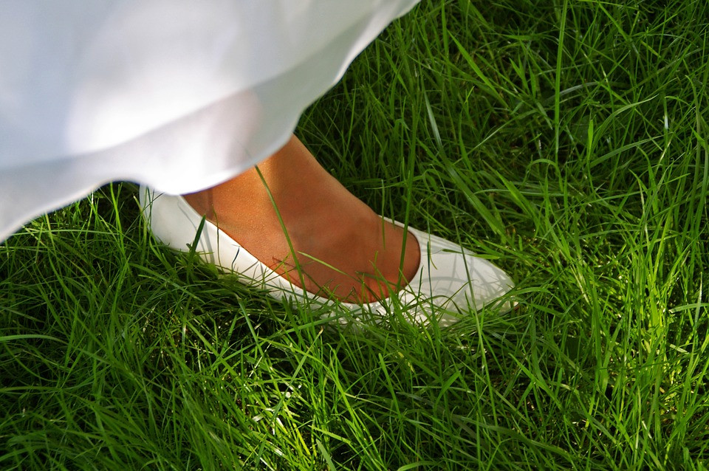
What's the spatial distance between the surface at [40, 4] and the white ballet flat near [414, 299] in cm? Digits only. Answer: 31.2
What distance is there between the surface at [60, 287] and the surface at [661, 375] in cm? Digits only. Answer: 39.6
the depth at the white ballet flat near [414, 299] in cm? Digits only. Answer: 65.0
